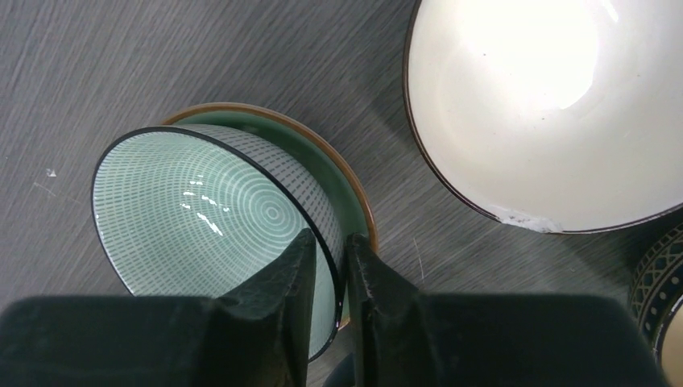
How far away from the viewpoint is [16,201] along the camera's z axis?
0.854ft

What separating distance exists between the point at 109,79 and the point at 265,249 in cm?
14.2

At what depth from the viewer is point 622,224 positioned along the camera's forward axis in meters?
0.117

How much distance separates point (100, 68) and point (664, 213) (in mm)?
278

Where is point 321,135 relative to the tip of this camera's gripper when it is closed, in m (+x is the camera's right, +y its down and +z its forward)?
(-0.006, -0.053, 0.044)

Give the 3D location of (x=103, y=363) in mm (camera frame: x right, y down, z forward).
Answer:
(-21, 15, 30)

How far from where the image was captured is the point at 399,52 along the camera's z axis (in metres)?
0.170

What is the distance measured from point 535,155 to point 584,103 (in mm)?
29

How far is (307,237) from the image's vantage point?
130mm

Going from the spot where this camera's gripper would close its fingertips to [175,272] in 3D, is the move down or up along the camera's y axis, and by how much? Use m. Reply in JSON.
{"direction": "down", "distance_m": 0.019}

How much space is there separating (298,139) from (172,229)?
82 mm

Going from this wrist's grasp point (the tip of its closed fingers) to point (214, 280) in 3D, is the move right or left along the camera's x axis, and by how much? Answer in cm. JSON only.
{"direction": "left", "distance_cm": 6.1}

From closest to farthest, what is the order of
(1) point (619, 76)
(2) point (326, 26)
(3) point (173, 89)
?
(1) point (619, 76) < (2) point (326, 26) < (3) point (173, 89)

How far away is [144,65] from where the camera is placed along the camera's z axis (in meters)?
0.200

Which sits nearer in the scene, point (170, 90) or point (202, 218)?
point (202, 218)

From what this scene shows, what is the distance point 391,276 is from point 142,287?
5.04 inches

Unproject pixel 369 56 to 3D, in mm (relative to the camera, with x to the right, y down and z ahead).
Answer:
(16, -71, 173)

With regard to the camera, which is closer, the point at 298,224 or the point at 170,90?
the point at 298,224

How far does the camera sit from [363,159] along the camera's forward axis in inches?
7.59

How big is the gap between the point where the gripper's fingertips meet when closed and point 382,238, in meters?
0.065

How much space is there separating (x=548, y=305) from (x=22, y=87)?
0.998 feet

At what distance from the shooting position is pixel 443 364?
3.8 cm

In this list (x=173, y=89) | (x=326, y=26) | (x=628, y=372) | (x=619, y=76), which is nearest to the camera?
(x=628, y=372)

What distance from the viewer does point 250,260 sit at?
184 mm

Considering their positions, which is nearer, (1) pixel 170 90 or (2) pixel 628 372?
(2) pixel 628 372

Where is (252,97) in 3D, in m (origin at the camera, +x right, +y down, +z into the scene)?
(-0.047, -0.056, 0.194)

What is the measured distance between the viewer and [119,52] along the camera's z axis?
0.656 feet
